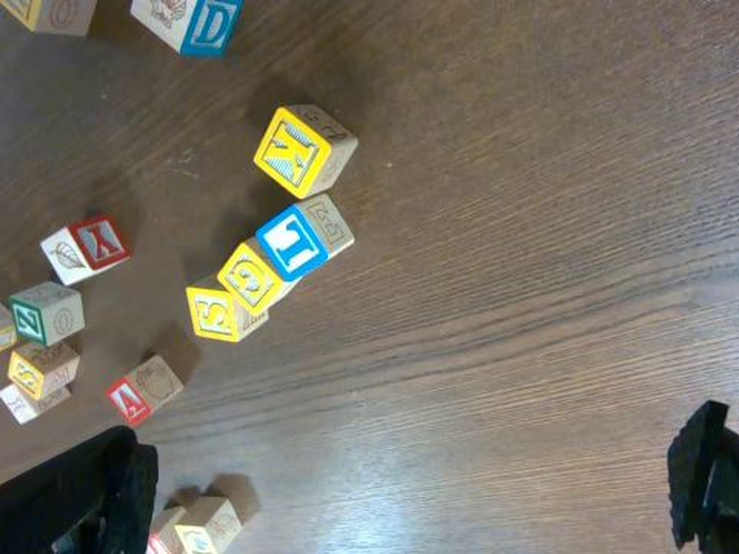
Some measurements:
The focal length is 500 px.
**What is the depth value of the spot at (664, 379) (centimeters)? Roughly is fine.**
The depth is 23 centimeters.

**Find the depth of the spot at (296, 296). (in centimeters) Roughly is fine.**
About 29 centimeters.

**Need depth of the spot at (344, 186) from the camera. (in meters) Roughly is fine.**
It's about 0.25 meters away.

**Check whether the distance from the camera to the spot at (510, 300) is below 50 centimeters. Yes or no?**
Yes

